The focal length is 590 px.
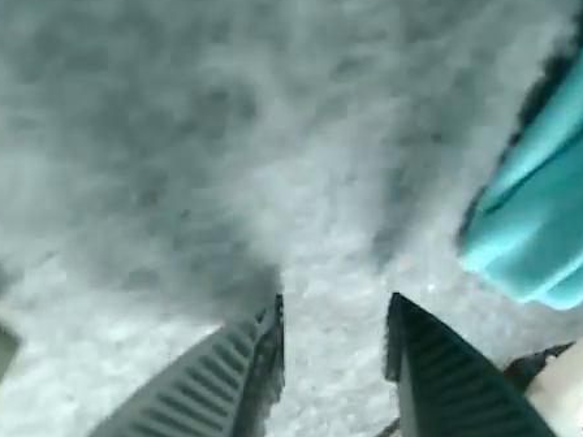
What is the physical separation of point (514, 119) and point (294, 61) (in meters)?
0.048

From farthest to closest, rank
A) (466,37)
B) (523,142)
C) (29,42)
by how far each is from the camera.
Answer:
(523,142)
(466,37)
(29,42)

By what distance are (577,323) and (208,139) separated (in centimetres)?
15.6

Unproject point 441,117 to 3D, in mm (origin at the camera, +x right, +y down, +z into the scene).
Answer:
(26, -17, 99)

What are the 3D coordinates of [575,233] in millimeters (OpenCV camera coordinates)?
(55, 3, 110)

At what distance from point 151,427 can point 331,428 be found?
10.3 cm

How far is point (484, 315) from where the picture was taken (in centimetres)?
16.0

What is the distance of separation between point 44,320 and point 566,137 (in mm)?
98

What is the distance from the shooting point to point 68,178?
0.083 meters

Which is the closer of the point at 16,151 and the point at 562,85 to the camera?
the point at 16,151

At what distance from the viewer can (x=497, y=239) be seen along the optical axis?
122 millimetres

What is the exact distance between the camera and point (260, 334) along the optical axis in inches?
4.38

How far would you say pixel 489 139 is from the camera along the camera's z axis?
0.108m

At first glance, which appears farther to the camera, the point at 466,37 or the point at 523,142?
the point at 523,142

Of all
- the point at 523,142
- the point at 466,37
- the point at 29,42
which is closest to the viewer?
the point at 29,42

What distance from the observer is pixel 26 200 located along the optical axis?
0.274 feet

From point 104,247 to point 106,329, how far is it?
0.070ft

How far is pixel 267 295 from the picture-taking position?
0.388 ft

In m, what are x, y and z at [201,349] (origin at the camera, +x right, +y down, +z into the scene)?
(-0.016, 0.024, 0.108)

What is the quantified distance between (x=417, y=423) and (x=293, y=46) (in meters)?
0.058

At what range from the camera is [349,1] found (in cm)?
7.8

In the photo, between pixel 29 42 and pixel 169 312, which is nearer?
pixel 29 42

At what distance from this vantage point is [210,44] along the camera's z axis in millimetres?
76
